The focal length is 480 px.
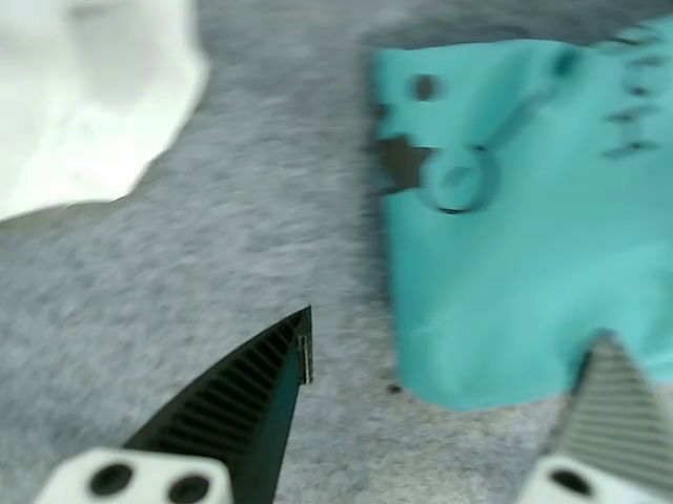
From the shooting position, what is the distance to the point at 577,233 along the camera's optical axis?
0.17 m

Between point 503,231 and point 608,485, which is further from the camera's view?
point 503,231

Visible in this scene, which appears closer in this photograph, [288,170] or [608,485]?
[608,485]

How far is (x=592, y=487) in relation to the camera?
0.233 ft

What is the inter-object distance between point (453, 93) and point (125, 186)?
13.0 centimetres

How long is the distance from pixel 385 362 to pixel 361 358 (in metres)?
0.01

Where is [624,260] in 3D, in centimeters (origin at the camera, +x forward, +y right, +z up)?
(16.9, 10.4, -0.4)

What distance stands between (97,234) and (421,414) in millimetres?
179

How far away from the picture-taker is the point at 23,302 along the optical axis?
21.9 centimetres

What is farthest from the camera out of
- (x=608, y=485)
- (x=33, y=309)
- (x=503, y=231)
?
(x=33, y=309)

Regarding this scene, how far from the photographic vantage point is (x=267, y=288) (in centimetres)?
21.5

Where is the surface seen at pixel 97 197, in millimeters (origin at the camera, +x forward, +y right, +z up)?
(190, -91, 20)

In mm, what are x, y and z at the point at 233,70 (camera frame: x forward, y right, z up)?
(175, -35, 65)

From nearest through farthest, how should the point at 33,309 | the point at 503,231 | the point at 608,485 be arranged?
the point at 608,485 → the point at 503,231 → the point at 33,309

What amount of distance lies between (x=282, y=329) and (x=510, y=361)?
98mm

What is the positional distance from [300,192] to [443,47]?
0.07m

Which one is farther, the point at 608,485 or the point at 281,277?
the point at 281,277

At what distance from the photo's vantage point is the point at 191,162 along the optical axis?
19.0cm

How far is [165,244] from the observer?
207 mm

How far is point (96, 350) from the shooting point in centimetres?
22.9

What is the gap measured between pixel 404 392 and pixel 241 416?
16.5 centimetres

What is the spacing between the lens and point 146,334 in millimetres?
225

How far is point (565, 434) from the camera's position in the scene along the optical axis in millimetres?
86
